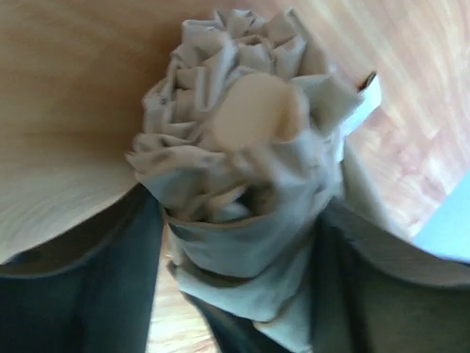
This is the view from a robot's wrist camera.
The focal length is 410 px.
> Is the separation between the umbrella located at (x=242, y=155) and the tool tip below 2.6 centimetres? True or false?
false
